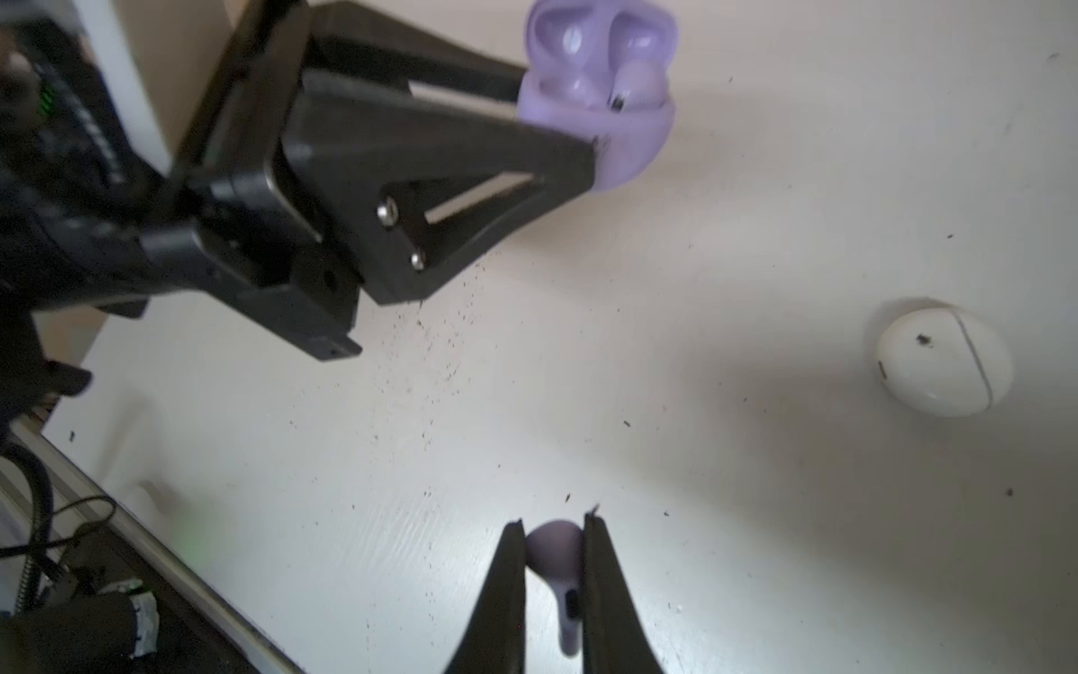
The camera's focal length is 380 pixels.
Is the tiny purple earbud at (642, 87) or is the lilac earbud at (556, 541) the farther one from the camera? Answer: tiny purple earbud
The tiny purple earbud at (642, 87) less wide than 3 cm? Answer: Yes
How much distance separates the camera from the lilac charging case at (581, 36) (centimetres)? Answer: 11.2
